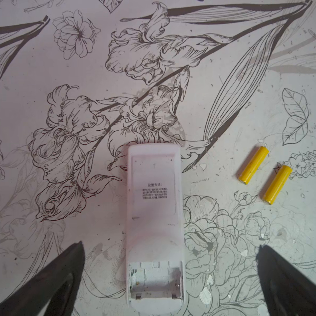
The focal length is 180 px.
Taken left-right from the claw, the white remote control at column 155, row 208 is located 1.3 centimetres to the left.
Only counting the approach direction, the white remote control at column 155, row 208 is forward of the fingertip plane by 7.2 centimetres.
